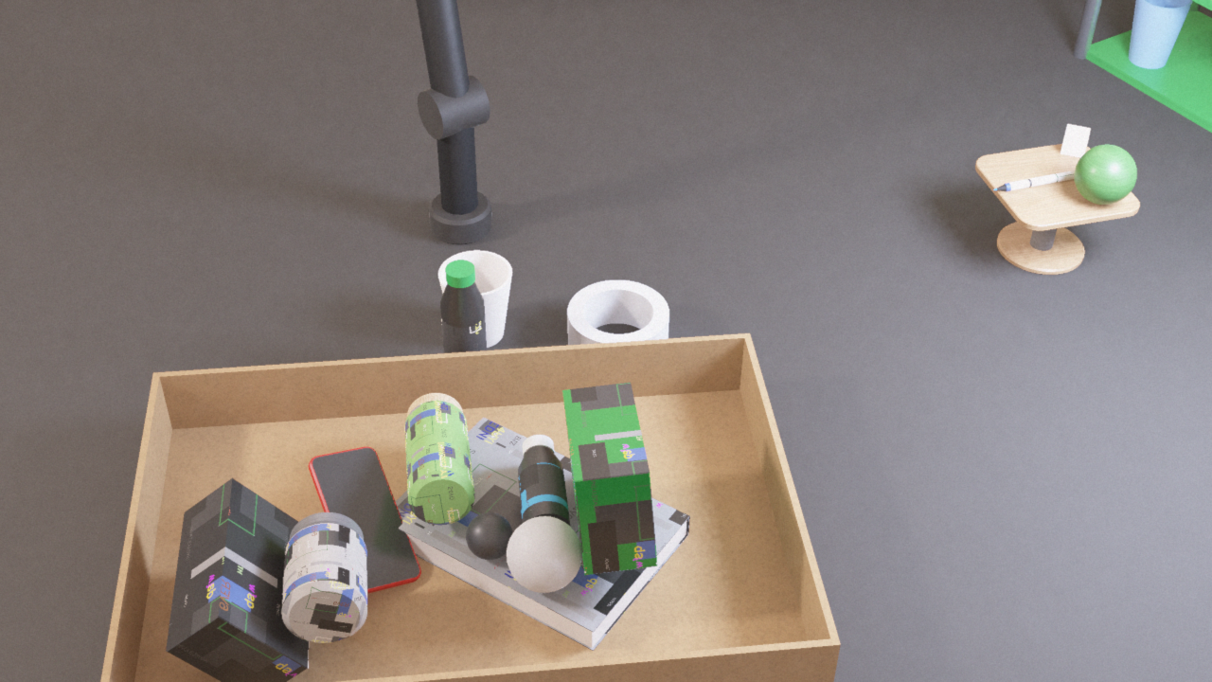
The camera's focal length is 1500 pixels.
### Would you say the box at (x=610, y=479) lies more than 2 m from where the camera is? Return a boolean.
false

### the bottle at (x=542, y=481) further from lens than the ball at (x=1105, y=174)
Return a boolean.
false

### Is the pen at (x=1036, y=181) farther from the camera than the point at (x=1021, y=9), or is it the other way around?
the point at (x=1021, y=9)

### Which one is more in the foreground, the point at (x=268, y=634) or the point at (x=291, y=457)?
the point at (x=268, y=634)

